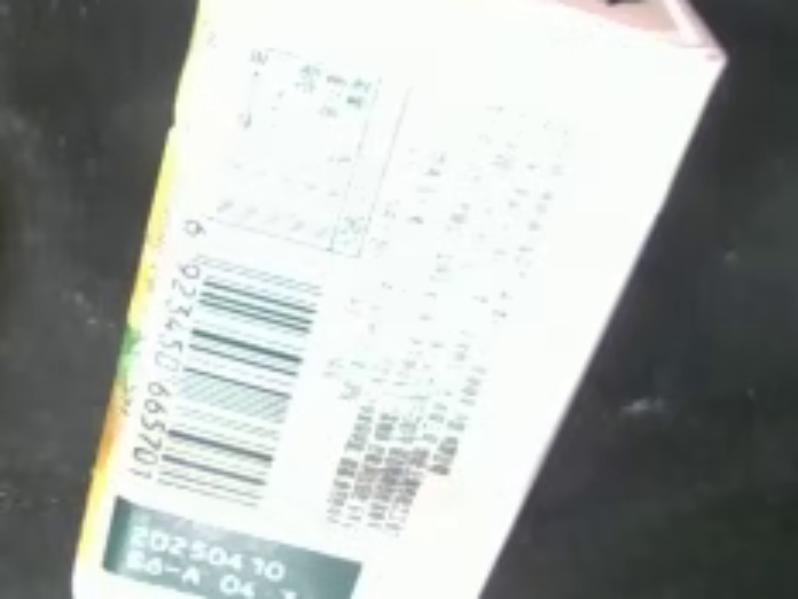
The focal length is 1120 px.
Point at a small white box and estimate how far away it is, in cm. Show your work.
Pixel: (397, 280)
Endpoints: (144, 228), (593, 348)
Apparent size = sqrt((593 - 144)^2 + (348 - 228)^2) = 465 px
Physical size: about 4.1 cm
Distance from the camera = focal length * physical size / apparent size = 1120 * 4.1 / 465 = 9.9 cm
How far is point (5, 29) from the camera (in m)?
0.129
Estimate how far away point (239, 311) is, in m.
0.099
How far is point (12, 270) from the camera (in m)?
0.143
